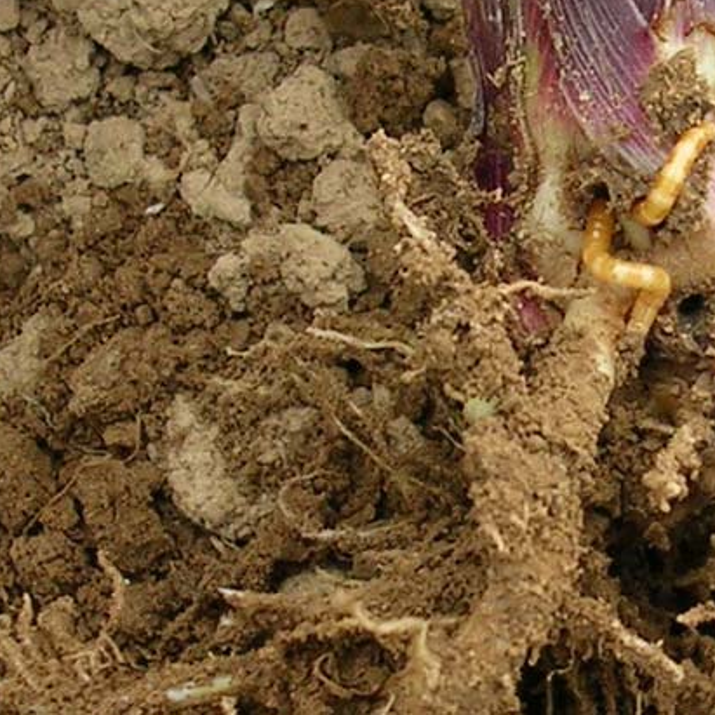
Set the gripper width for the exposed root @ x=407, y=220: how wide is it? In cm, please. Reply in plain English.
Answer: To fit around the exposed root @ x=407, y=220, the fingers should spread 0.2 cm.
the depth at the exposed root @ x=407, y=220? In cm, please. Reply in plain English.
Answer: The estimated depth of the exposed root @ x=407, y=220 from the camera is 21.5 cm.
